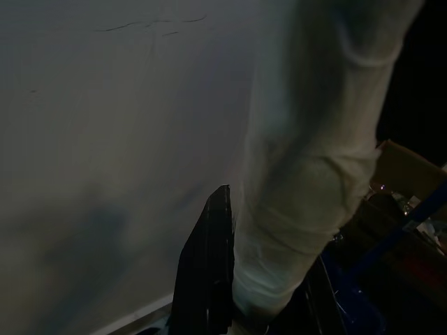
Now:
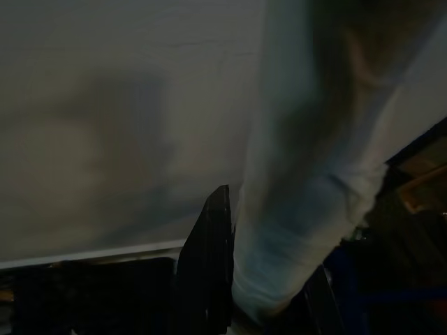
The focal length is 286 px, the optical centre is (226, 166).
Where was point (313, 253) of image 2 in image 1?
on the gripper
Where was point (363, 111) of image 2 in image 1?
on the gripper
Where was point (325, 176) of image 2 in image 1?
on the gripper
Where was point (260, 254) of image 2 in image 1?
moved
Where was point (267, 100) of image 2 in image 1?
on the gripper
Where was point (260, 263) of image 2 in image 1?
moved
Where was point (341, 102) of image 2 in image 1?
on the gripper
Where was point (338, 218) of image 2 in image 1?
on the gripper
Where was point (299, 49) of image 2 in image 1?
on the gripper
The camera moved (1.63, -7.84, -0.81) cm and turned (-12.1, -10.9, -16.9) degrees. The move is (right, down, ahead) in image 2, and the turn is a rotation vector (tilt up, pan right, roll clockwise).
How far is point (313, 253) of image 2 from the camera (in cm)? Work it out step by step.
Same point in image 1: it moves with the camera, so can't triangulate
Depth by eye ≈ 6.6 cm
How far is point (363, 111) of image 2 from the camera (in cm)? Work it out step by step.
Same point in image 1: it moves with the camera, so can't triangulate
Depth by eye ≈ 5.4 cm
